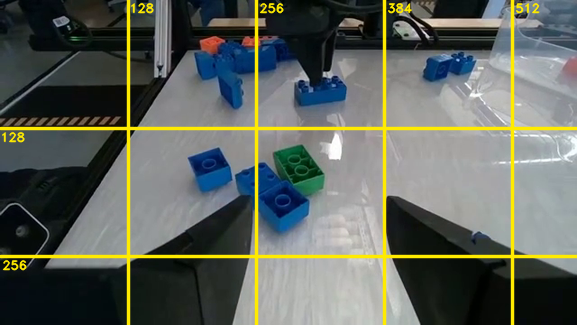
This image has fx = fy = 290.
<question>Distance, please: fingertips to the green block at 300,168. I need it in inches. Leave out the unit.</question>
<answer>6.4</answer>
